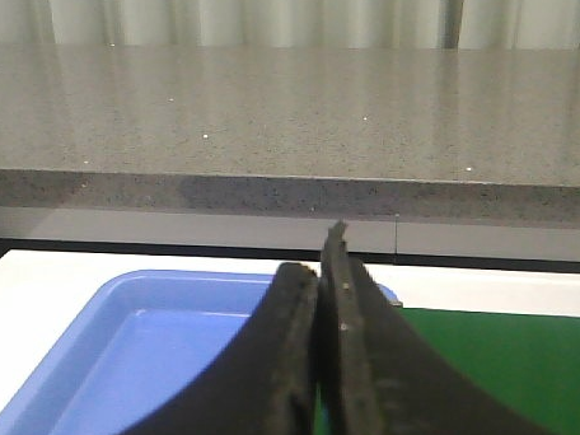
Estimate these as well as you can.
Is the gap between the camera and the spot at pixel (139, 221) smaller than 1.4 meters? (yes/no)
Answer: yes
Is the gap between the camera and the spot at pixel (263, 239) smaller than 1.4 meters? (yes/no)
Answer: yes
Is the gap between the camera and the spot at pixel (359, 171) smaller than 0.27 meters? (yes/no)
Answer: no
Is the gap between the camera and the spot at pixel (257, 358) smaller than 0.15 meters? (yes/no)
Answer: yes
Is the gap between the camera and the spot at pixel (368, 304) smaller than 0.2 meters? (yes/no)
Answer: yes
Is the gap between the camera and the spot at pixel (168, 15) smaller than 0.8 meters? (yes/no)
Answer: no
